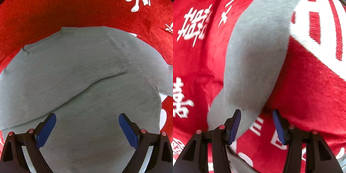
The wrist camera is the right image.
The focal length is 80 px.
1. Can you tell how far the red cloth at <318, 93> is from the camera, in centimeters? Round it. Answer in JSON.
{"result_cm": 8}
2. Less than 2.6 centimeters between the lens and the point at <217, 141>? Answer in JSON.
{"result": false}
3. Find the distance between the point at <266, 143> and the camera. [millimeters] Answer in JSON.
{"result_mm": 122}
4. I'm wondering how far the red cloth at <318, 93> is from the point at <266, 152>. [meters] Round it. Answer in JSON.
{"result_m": 0.14}
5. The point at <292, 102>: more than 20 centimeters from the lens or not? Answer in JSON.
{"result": false}
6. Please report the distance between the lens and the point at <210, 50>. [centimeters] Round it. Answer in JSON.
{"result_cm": 24}
